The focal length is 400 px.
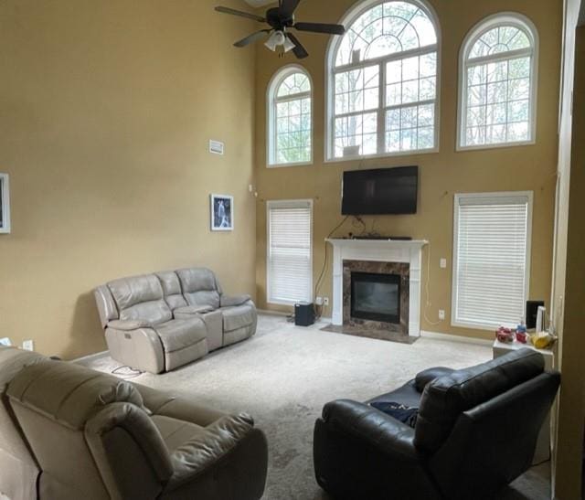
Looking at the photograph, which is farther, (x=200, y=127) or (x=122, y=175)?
(x=200, y=127)

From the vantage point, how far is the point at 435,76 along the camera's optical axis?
573 centimetres

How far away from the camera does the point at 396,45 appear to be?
6082mm

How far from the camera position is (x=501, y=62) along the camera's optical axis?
5328mm

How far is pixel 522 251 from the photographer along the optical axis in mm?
5195

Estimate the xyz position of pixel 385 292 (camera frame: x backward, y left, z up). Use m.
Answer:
(-6.24, -1.46, -0.68)

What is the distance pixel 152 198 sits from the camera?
5488 millimetres

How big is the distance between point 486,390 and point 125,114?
505 centimetres

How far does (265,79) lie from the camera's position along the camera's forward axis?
7207mm

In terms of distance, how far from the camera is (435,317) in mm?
5801

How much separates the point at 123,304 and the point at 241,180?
3237 millimetres

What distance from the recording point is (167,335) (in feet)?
14.2

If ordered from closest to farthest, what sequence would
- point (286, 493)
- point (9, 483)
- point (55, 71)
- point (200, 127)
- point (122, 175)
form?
point (9, 483), point (286, 493), point (55, 71), point (122, 175), point (200, 127)

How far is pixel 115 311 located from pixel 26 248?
1.14 m

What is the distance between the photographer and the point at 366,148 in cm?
638

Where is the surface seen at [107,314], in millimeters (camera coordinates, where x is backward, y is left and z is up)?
(-4578, 2137, -749)

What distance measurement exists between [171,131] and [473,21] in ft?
14.5

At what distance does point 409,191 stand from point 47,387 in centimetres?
533

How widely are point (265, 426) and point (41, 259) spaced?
3.01m

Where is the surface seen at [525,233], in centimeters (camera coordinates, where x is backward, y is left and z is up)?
(-516, -303, 21)

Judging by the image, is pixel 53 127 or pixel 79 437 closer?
pixel 79 437

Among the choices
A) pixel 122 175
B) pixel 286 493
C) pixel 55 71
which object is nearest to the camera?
pixel 286 493

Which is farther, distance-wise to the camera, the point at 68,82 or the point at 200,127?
the point at 200,127
